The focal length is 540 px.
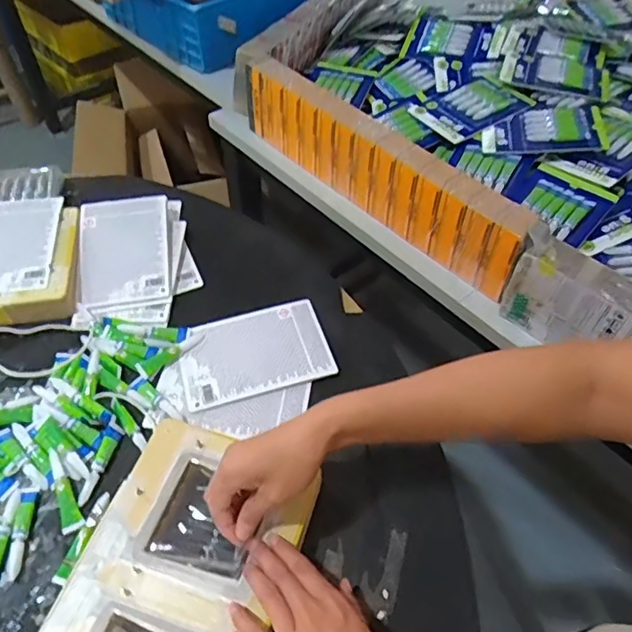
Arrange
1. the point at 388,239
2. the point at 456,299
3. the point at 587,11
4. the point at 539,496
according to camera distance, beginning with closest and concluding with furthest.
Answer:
1. the point at 456,299
2. the point at 388,239
3. the point at 587,11
4. the point at 539,496

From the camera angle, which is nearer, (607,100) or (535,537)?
(607,100)

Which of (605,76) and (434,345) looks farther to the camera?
(434,345)

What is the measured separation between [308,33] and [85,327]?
66.7 cm

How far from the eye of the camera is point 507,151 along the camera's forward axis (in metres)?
0.78

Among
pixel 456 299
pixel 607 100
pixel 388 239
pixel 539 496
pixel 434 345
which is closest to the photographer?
pixel 456 299

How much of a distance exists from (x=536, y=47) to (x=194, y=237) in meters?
0.68

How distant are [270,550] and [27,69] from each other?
2.27 meters

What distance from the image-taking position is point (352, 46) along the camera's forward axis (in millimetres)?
1005

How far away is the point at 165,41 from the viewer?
1.07 metres

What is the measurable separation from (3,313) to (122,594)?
37.0 centimetres

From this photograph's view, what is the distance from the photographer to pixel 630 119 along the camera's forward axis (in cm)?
81.0

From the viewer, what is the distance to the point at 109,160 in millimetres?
1382

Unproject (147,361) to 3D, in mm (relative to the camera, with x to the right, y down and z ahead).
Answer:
(-190, 51, 609)

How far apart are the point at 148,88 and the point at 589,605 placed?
177.4 centimetres

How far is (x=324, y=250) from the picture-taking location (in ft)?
5.10

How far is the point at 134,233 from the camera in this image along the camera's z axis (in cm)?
71.6

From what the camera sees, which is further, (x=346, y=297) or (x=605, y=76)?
(x=605, y=76)

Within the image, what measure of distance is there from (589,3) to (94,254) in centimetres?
105.7

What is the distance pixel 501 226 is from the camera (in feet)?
2.01

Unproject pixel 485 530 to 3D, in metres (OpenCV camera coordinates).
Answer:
(0.422, 0.537, 1.347)

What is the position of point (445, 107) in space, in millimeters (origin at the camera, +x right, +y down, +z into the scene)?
(206, -332, 858)

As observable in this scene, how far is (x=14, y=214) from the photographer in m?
0.71
